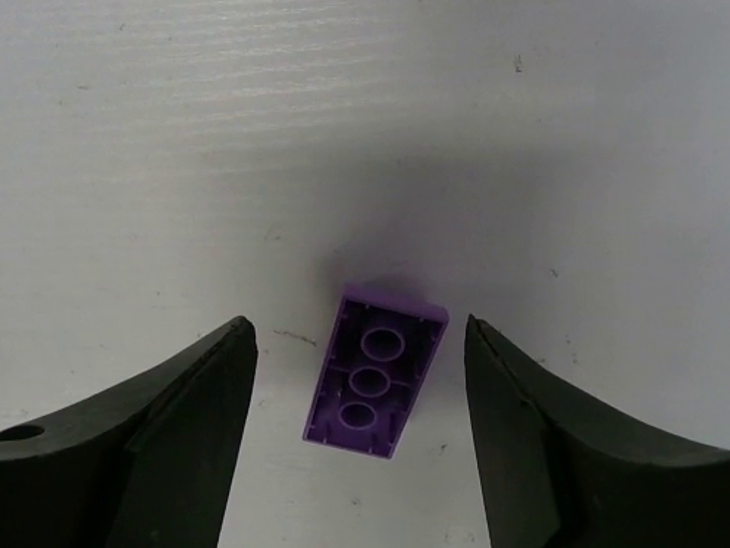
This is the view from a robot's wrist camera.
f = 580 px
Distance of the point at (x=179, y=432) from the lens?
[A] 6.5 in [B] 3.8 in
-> [B]
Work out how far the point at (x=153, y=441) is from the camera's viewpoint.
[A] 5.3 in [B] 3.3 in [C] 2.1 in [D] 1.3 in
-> [B]
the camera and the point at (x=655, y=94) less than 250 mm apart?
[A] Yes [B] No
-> [A]
